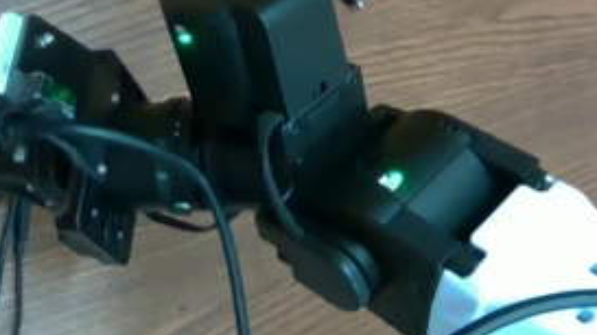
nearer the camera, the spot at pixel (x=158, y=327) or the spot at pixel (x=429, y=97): The spot at pixel (x=158, y=327).
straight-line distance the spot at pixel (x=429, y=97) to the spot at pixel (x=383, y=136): 37.5 centimeters.
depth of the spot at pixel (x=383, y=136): 31.6 centimeters.
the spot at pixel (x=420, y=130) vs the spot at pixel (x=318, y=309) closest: The spot at pixel (x=420, y=130).
